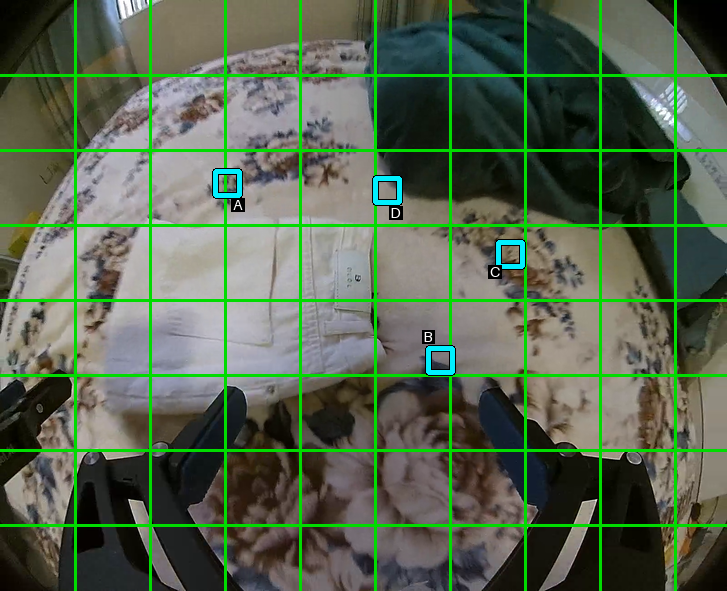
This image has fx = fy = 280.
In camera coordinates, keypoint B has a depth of 32.8 cm.
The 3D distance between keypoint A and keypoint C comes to 53.3 cm.
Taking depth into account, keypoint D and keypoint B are 29.2 cm apart.
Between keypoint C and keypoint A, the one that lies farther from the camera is keypoint A.
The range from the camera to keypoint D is 44.3 cm.
